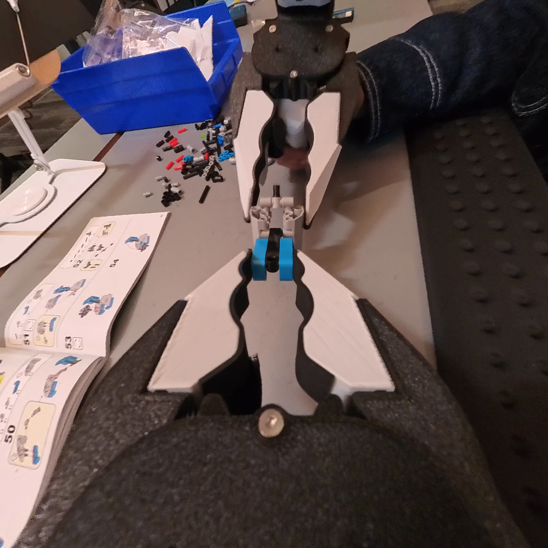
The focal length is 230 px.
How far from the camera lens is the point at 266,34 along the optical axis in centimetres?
18.0

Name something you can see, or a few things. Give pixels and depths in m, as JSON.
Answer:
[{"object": "dark denim sleeve", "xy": [444, 65], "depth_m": 0.227}, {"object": "open instruction booklet", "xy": [89, 281], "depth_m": 0.256}, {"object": "blue bin", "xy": [142, 80], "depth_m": 0.365}, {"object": "grey table", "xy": [192, 237], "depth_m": 0.273}, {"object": "black axle", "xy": [270, 259], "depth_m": 0.139}, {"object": "dark studded mat", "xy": [480, 267], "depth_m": 0.171}]

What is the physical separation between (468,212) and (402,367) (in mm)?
199

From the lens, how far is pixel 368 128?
27.1cm

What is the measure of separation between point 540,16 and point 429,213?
217 millimetres

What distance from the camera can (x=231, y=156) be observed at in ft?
1.112

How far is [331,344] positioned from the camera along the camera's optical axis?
0.075 metres

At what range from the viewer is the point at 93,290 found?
0.247 metres

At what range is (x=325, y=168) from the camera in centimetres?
17.0

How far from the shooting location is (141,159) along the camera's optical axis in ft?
1.277

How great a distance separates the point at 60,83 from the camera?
386 millimetres

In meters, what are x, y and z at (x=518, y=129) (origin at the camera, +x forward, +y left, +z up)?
(0.240, -0.254, 0.150)

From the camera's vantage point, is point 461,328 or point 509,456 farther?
point 461,328

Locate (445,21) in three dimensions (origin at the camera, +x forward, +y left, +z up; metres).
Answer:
(0.227, -0.169, 0.249)

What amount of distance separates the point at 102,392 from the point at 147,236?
26.3 cm

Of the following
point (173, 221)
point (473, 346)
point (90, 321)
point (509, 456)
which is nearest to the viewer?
point (509, 456)

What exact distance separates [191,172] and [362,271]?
11.08 inches
